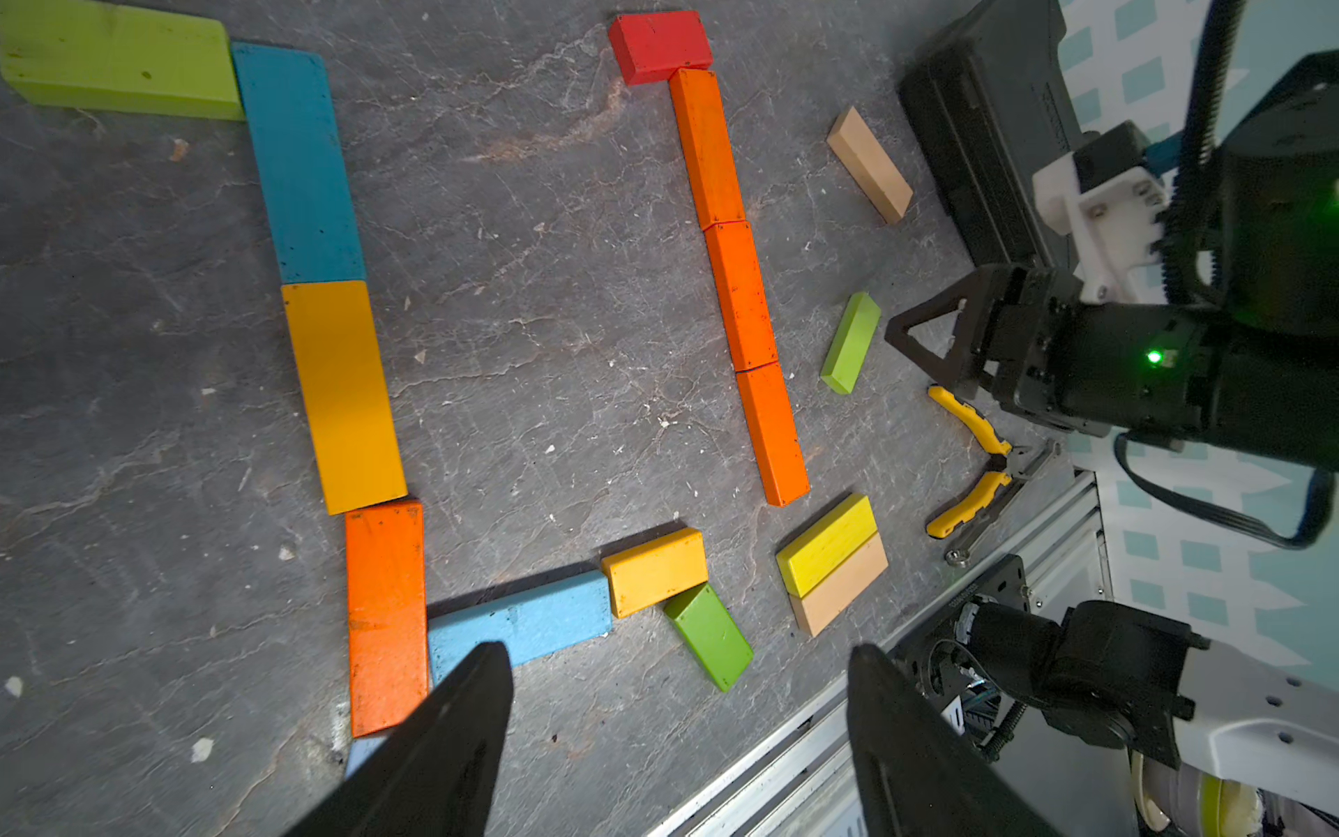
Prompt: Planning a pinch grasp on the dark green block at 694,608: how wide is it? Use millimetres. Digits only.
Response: 30

